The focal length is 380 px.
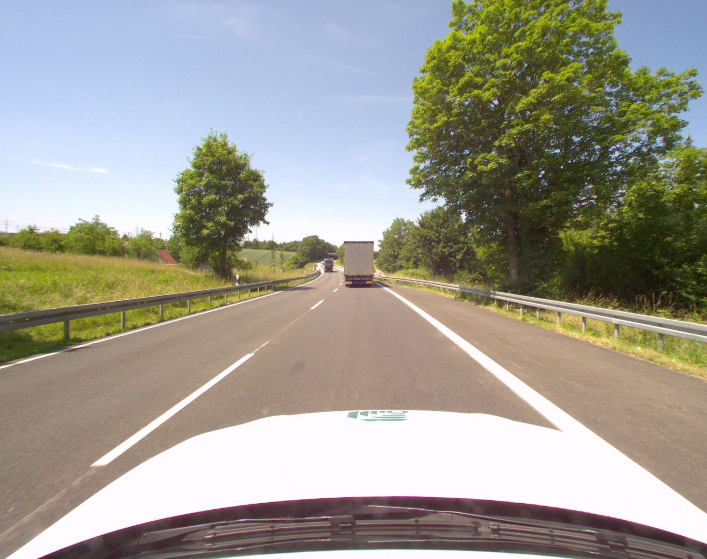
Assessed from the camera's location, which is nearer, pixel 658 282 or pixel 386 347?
pixel 386 347

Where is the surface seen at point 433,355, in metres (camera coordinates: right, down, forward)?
(1.35, 1.26, 6.32)

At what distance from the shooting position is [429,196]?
65.1 ft

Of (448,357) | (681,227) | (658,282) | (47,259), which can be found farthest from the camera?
(47,259)

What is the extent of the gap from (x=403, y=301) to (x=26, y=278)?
45.5 ft

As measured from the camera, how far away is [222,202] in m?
27.6

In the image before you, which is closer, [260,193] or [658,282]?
[658,282]

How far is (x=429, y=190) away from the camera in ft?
64.6

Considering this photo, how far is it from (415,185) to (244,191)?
13.8 metres

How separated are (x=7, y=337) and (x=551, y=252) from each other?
1884cm

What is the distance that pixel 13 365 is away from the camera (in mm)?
6338

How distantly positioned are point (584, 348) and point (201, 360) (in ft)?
23.4

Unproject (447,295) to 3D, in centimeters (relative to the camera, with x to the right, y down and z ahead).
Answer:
(561, 94, 2213)

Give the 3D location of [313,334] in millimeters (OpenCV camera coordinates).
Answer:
(-884, 1206, 8502)

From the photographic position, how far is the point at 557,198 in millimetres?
14075

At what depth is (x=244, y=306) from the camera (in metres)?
15.4

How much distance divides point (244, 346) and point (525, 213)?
1364cm

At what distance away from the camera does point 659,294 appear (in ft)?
56.6

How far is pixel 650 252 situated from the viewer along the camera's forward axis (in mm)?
17077

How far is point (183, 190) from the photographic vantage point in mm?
27479

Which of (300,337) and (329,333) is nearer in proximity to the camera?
(300,337)

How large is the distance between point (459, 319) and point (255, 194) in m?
26.1

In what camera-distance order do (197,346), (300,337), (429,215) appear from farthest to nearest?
(429,215) → (300,337) → (197,346)
